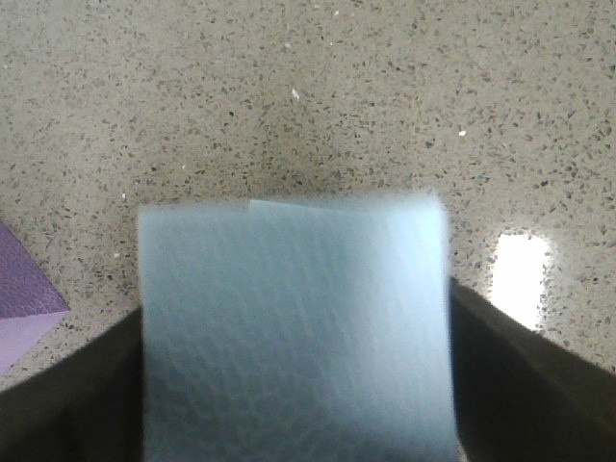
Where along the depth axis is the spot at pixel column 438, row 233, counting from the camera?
85 mm.
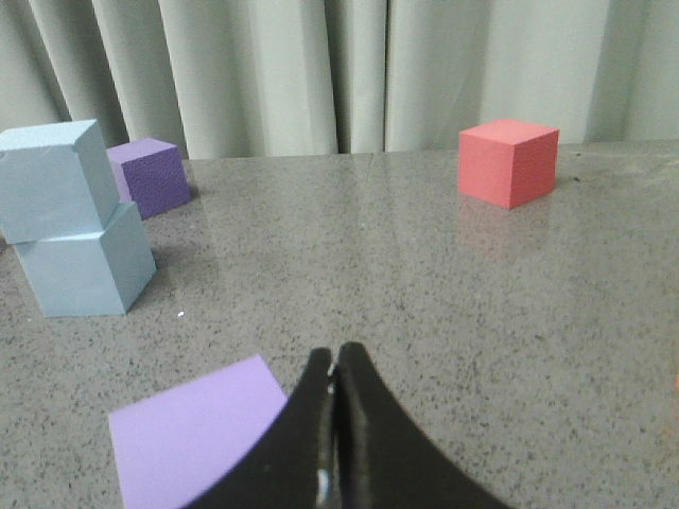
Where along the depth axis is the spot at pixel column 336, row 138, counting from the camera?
653 mm.
